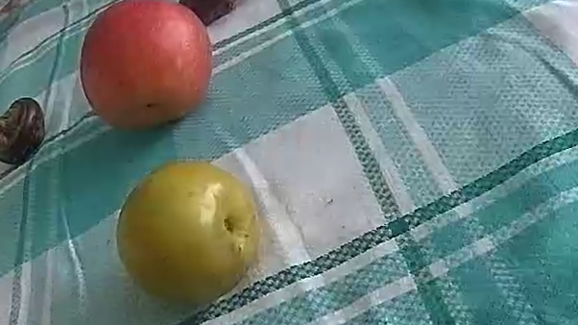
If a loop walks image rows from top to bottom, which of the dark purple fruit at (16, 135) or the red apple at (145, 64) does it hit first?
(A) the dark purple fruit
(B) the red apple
(B)
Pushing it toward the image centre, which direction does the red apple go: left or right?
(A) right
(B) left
(A)
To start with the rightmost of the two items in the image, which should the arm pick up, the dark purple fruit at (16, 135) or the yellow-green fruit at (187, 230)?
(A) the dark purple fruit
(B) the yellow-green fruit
(B)
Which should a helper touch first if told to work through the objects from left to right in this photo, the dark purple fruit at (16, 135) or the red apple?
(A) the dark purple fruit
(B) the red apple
(A)
